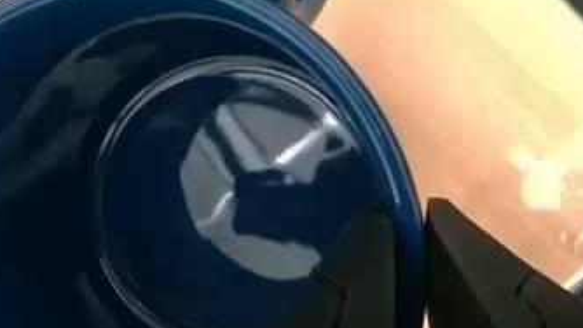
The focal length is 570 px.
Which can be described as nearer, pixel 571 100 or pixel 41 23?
pixel 41 23

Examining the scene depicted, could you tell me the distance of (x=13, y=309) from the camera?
145mm

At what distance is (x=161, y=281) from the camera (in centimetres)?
16.1

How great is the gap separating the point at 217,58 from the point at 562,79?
0.369ft

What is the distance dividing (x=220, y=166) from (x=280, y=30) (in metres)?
0.06

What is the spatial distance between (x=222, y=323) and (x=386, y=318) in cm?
10.0

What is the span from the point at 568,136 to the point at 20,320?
16.5cm

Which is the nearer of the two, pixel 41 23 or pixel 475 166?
pixel 41 23

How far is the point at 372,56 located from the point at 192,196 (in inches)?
3.21

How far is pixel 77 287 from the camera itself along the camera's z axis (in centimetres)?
15.9

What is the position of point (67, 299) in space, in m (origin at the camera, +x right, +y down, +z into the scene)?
(-0.057, 0.035, 0.155)

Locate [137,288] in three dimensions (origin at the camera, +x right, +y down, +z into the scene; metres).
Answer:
(-0.042, 0.034, 0.163)

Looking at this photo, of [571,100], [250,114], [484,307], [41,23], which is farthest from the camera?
[571,100]

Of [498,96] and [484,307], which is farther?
[498,96]

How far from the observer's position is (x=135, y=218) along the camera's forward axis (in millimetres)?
162

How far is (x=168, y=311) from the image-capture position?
161 mm

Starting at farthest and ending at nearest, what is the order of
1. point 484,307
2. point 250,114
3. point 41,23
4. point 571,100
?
1. point 571,100
2. point 250,114
3. point 41,23
4. point 484,307

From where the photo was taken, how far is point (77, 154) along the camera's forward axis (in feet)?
0.51

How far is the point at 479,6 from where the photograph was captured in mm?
184

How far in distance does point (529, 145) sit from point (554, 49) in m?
0.03

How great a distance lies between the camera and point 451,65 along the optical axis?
0.19 metres

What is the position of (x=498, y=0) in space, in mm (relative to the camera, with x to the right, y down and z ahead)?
(70, -55, 182)

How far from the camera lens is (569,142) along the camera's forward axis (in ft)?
0.58
